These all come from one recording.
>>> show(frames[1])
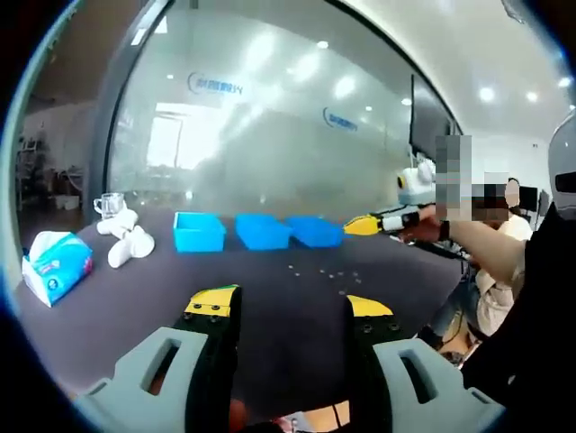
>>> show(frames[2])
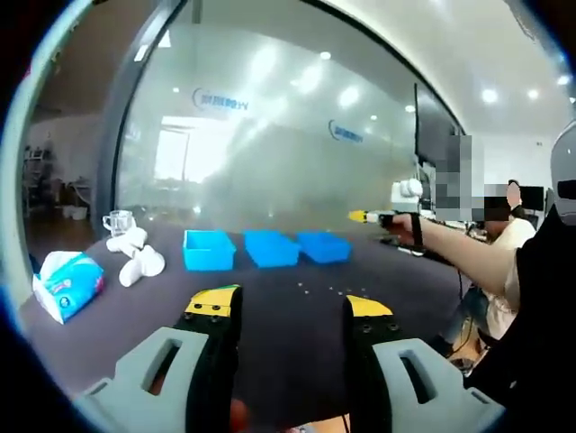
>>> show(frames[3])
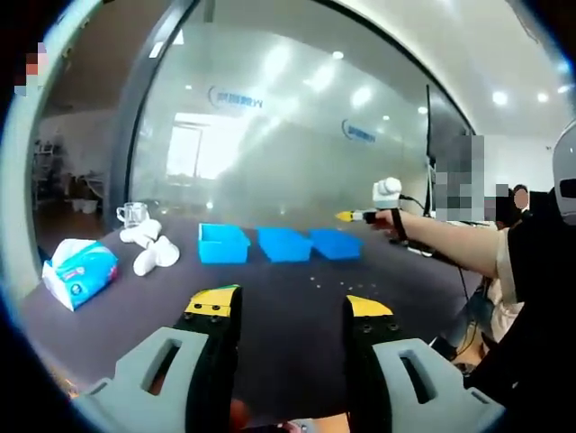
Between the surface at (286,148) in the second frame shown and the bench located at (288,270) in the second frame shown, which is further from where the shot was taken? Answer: The surface at (286,148) in the second frame shown.
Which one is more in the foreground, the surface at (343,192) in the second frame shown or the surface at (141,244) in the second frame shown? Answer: The surface at (141,244) in the second frame shown.
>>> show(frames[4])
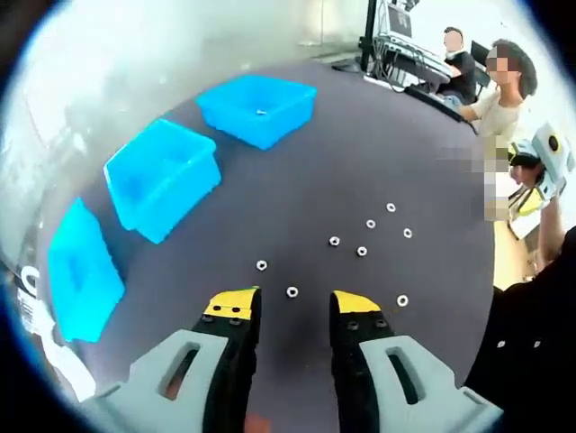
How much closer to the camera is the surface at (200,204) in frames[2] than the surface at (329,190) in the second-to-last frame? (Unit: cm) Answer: 22.2cm.
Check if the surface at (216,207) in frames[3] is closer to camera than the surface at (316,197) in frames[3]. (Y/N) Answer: Y.
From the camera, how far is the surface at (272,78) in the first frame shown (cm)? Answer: 70.4cm.
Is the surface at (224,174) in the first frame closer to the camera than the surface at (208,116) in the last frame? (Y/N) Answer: N.
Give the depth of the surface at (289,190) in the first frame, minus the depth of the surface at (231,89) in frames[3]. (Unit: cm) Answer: 21.0cm.
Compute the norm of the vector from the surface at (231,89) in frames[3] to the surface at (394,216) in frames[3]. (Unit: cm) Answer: 74.8cm.
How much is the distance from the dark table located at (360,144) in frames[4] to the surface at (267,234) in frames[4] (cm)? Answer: 17.9cm.
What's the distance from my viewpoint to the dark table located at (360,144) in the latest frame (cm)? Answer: 24.6cm.
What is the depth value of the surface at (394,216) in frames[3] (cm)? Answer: 39.5cm.
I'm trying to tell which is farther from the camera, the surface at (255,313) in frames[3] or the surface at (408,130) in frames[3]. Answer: The surface at (408,130) in frames[3].
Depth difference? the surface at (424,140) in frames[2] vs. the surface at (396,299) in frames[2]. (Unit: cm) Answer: 35.5cm.
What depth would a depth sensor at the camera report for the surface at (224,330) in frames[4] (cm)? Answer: 6.2cm.
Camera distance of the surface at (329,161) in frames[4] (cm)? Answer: 22.5cm.
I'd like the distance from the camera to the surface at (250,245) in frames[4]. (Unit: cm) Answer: 16.5cm.
